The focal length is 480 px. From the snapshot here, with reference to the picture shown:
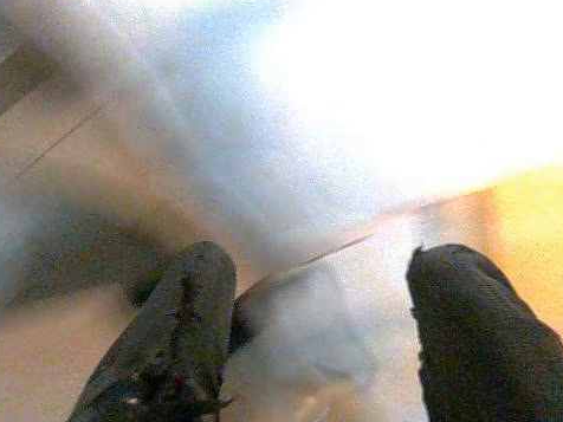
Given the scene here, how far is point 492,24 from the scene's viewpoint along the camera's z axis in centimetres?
16.3

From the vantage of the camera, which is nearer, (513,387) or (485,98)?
(513,387)

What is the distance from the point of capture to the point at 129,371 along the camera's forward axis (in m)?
0.06

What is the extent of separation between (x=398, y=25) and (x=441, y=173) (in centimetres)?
5.8

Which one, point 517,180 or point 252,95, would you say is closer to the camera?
point 517,180

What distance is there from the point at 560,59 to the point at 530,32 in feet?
0.04

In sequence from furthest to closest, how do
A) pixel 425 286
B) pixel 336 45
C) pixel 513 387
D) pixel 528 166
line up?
pixel 336 45, pixel 528 166, pixel 425 286, pixel 513 387

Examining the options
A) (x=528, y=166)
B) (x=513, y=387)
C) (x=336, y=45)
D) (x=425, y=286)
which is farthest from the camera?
(x=336, y=45)

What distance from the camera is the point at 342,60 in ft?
0.64

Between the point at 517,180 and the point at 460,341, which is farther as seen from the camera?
the point at 517,180

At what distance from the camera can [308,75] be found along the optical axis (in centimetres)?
20.6

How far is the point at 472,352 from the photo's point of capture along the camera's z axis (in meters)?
0.07

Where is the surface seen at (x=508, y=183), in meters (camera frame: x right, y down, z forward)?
(0.076, -0.009, 0.160)

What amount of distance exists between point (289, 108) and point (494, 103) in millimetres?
89

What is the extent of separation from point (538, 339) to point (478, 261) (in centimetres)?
2.2

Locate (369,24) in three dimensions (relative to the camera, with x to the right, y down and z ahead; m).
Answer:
(0.034, -0.072, 0.187)

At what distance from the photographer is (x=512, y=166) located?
159 millimetres

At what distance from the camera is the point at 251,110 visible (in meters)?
0.23

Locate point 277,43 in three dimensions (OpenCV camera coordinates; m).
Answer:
(-0.002, -0.074, 0.215)

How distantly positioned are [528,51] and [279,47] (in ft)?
0.33

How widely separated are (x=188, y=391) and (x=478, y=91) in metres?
0.14

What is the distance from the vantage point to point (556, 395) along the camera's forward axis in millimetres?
60

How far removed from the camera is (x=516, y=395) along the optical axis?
0.06 meters
